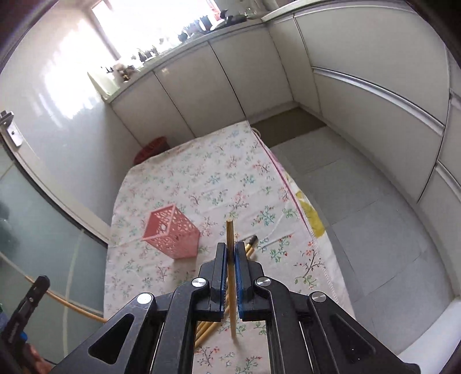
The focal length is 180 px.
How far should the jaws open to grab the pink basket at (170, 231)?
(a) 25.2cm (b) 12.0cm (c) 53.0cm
(b)
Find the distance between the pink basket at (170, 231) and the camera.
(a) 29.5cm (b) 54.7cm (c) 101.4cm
(a)
